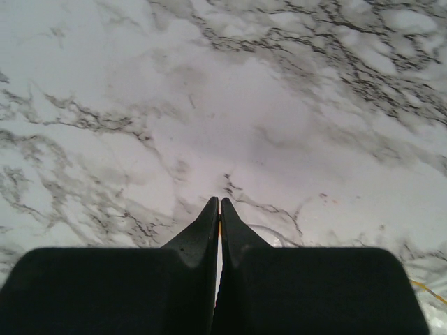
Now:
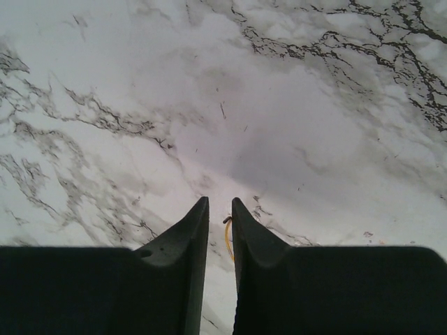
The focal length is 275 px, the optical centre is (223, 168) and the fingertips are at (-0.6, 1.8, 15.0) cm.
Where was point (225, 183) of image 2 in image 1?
[199, 166]
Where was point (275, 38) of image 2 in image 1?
[230, 36]
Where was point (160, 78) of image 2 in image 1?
[134, 78]
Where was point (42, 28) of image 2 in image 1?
[20, 40]
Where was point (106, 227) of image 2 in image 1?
[92, 223]
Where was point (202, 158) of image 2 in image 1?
[177, 145]
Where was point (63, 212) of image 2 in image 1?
[48, 214]
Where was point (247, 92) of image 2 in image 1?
[211, 83]
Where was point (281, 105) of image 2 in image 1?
[240, 91]
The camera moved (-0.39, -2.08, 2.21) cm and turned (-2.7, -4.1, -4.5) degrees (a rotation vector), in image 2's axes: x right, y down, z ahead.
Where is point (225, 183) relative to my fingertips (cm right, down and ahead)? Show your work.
In image 1: (199, 166)
Lens distortion: small
Corrected for the turn = (199, 166) rotated by (2.7, 4.1, 4.5) degrees = (219, 152)
Parallax in y = 152 - 183 = -31 px
Pixels from centre = 152 - 168 = -16 px
Depth = (focal length · move down - pixels from centre · move ahead) / parallax = (275 · (-2.08) - (-16) · 2.21) / (-31) = (-572 - (-35.36)) / (-31) = -536.64 / (-31) = 17.3 cm
Right of the camera = (x - centre x) · depth / focal length = (225 - 223) · 17.3 / 275 = 0.1 cm
Down from the camera = (y - centre y) · depth / focal length = (183 - 168) · 17.3 / 275 = 0.9 cm
Offset = (right, down, depth) - fingertips = (0.1, 0.9, 17.3) - (-0.6, 1.8, 15.0) = (0.7, -0.9, 2.3) cm
If I closed now, would that point be between the fingertips? no
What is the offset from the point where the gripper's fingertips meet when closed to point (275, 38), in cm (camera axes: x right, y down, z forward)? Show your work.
In image 1: (230, 36)
Lens distortion: small
Corrected for the turn = (230, 36) rotated by (2.7, 4.1, 4.5) degrees = (261, 21)
Parallax in y = 21 - 38 = -17 px
Pixels from centre = 21 - 168 = -147 px
Depth = (focal length · move down - pixels from centre · move ahead) / parallax = (275 · (-2.08) - (-147) · 2.21) / (-17) = (-572 - (-324.87)) / (-17) = -247.13 / (-17) = 14.5 cm
Right of the camera = (x - centre x) · depth / focal length = (275 - 223) · 14.5 / 275 = 2.7 cm
Down from the camera = (y - centre y) · depth / focal length = (38 - 168) · 14.5 / 275 = -6.9 cm
Offset = (right, down, depth) - fingertips = (2.7, -6.9, 14.5) - (-0.6, 1.8, 15.0) = (3.3, -8.7, -0.5) cm
If I closed now, would that point be between the fingertips? no
